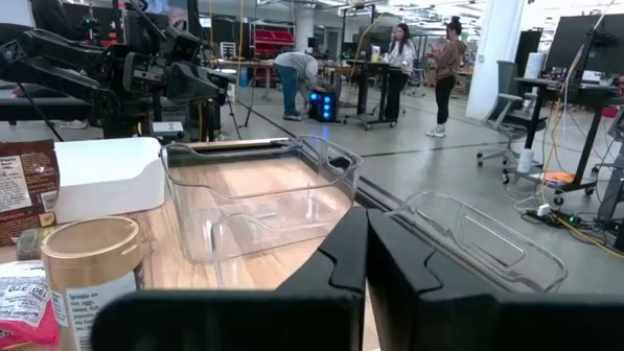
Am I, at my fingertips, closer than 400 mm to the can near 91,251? yes
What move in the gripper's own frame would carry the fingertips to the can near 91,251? left: 176 mm, down: 80 mm, forward: 97 mm
